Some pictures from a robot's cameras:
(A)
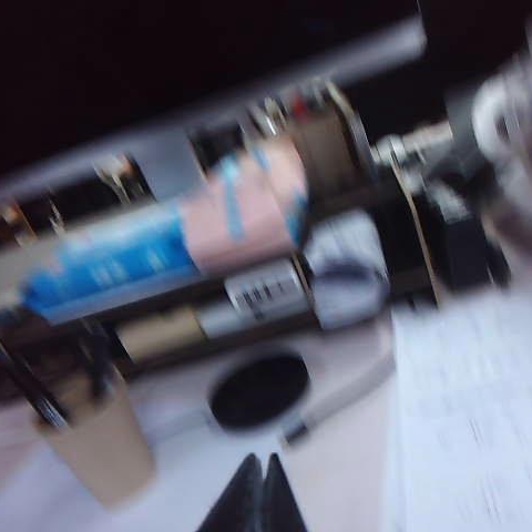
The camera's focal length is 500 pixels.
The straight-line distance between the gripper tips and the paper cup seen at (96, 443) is 352 millimetres.
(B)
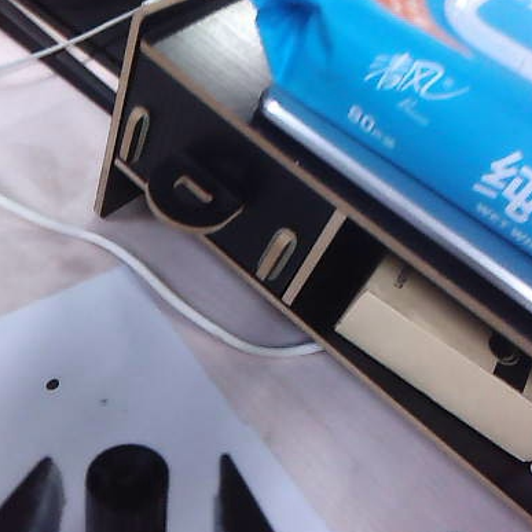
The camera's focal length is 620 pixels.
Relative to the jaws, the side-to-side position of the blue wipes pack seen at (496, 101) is 94 millimetres to the right.
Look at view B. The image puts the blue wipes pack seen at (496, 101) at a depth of 185 millimetres.
